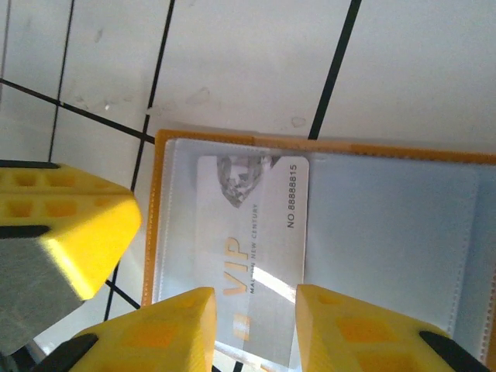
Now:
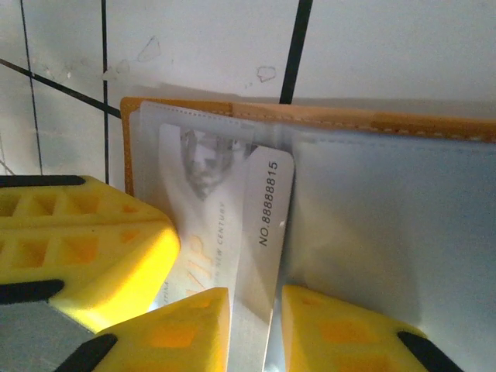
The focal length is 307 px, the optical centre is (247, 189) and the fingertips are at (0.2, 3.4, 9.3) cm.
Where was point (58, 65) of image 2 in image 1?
[96, 99]
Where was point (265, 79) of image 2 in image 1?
[297, 125]
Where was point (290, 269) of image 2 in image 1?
[315, 253]
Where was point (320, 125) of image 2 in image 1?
[331, 153]
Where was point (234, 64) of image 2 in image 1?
[273, 114]
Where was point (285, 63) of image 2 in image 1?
[313, 116]
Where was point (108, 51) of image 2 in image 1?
[157, 94]
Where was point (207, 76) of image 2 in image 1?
[249, 120]
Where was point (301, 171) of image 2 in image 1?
[316, 181]
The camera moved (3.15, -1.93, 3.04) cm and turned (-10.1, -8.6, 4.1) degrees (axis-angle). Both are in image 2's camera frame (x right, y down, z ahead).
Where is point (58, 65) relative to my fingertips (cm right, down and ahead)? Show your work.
Same point in image 1: (96, 99)
Lens distortion: small
Without the rotation = (96, 99) rotated by (10.1, 8.6, -4.1) degrees = (134, 54)
Disparity in x = 134 - 58 = 76 px
Pixels from centre = 134 - 247 = -113 px
Depth = (focal length · move right - pixels from centre · move ahead) / disparity = (307 · 3.15 - (-113) · 3.04) / 76 = (967.05 - (-343.52)) / 76 = 1310.57 / 76 = 17.2 cm
Right of the camera = (x - centre x) · depth / focal length = (58 - 247) · 17.2 / 307 = -10.6 cm
Down from the camera = (y - centre y) · depth / focal length = (65 - 189) · 17.2 / 307 = -6.9 cm
Offset = (right, down, depth) - fingertips = (-10.6, -6.9, 17.2) - (0.2, 3.4, 9.3) = (-10.8, -10.3, 7.9) cm
Would the fingertips close on that exact spot? no
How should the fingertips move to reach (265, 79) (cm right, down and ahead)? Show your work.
Same point in image 1: (297, 125)
Lens distortion: small
Without the rotation = (297, 125) rotated by (10.1, 8.6, -4.1) degrees = (343, 56)
Disparity in x = 343 - 265 = 78 px
Pixels from centre = 343 - 247 = 96 px
Depth = (focal length · move right - pixels from centre · move ahead) / disparity = (307 · 3.15 - 96 · 3.04) / 78 = (967.05 - 291.84) / 78 = 675.21 / 78 = 8.7 cm
Right of the camera = (x - centre x) · depth / focal length = (265 - 247) · 8.7 / 307 = 0.5 cm
Down from the camera = (y - centre y) · depth / focal length = (79 - 189) · 8.7 / 307 = -3.1 cm
Offset = (right, down, depth) - fingertips = (0.5, -3.1, 8.7) - (0.2, 3.4, 9.3) = (0.3, -6.5, -0.6) cm
Would the fingertips close on that exact spot? no
